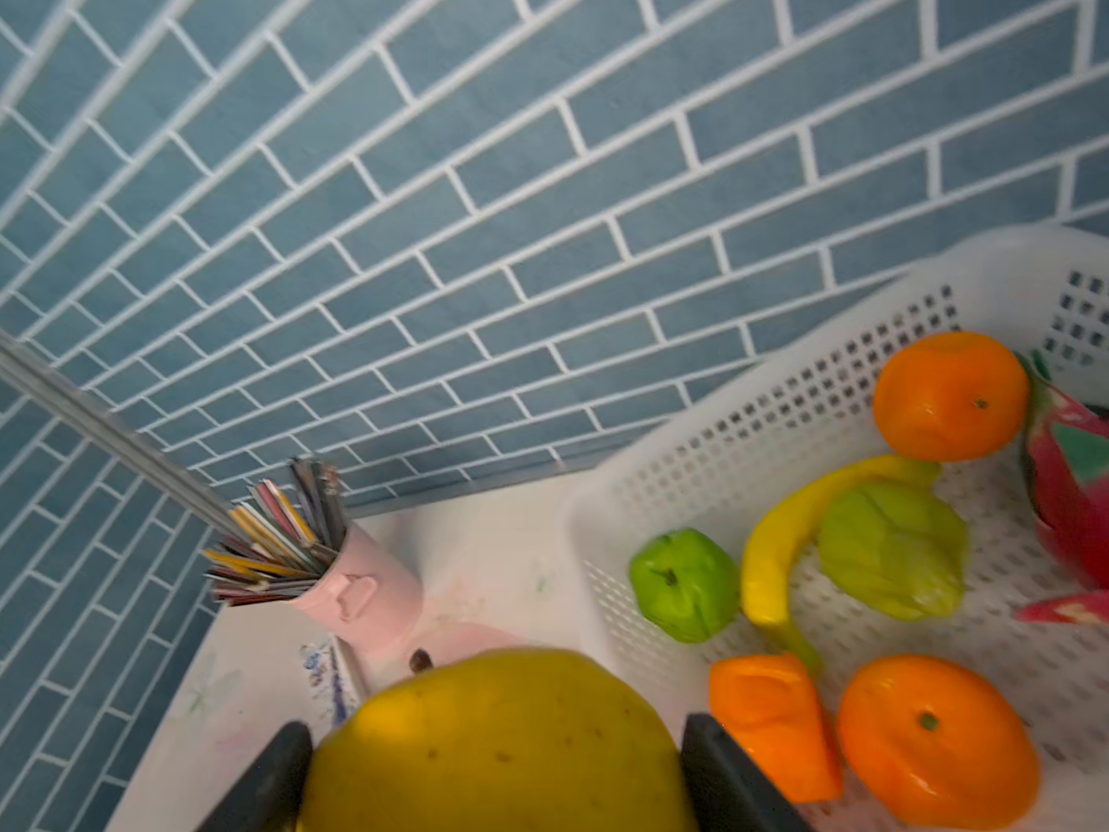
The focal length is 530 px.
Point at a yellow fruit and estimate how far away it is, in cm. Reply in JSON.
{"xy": [502, 779], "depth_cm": 7.3}
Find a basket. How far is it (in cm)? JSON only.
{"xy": [764, 421], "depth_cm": 36.5}
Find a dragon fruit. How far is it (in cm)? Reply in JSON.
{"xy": [1095, 467], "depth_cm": 25.5}
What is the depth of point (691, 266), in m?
0.407
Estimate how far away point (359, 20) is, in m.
0.337
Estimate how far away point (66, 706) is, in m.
0.648
